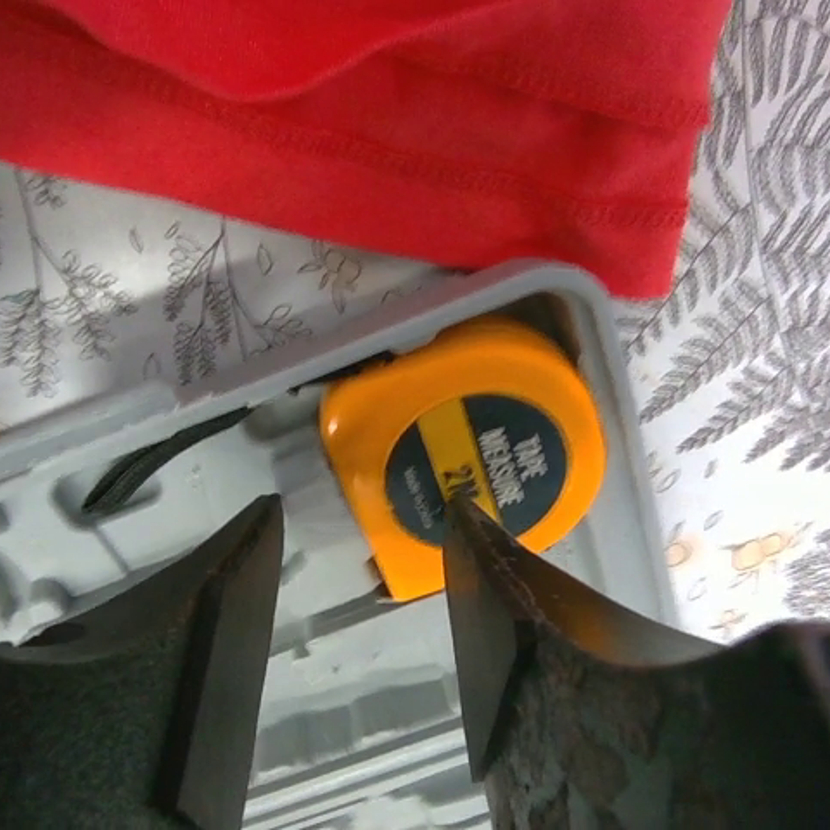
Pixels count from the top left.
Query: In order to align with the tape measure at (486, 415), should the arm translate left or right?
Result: That's right.
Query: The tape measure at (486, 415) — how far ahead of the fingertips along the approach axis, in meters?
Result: Close to 0.012 meters.
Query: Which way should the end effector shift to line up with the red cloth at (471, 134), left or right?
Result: Should be right.
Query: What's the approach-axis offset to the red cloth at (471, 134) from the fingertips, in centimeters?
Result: Approx. 4.6 centimeters.
